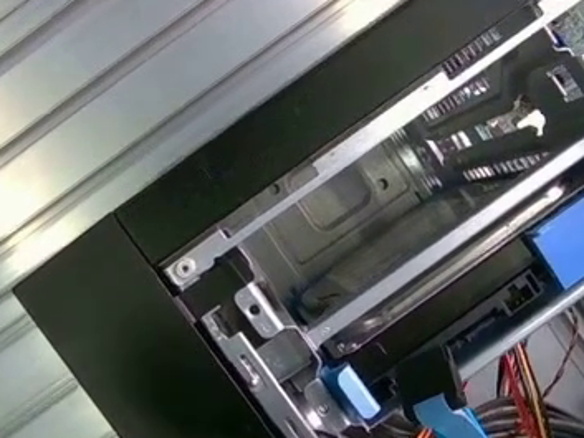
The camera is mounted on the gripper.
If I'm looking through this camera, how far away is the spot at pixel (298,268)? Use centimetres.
I'd estimate 35.5 centimetres.

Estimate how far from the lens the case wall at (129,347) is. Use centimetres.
17.7 centimetres or so.

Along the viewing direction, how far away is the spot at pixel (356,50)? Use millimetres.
The camera is 182 millimetres from the spot at pixel (356,50).

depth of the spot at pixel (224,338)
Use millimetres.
Depth: 185 millimetres.

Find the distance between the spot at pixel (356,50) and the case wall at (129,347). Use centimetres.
Around 10.2 centimetres, point to point.

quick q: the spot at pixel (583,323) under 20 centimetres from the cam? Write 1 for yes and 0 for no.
0

